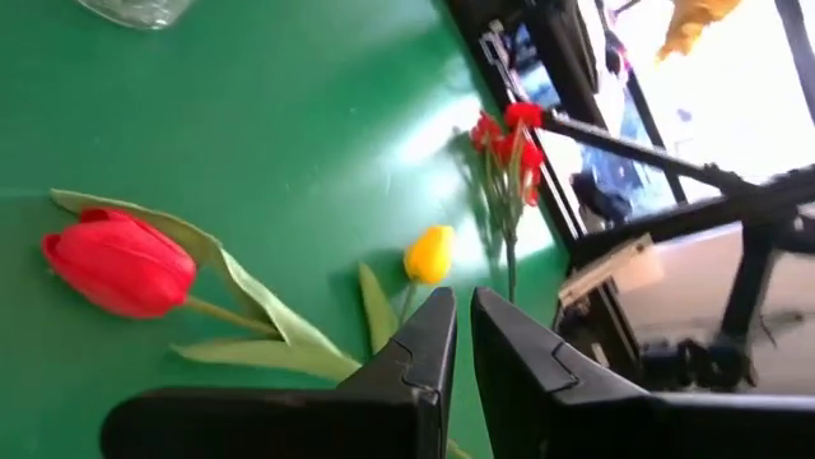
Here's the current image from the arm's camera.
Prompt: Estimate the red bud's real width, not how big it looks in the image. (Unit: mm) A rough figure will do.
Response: The width across the red bud works out to 33 mm.

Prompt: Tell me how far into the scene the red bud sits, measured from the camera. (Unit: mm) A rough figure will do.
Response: Seen from the camera, the red bud lies at a depth of 146 mm.

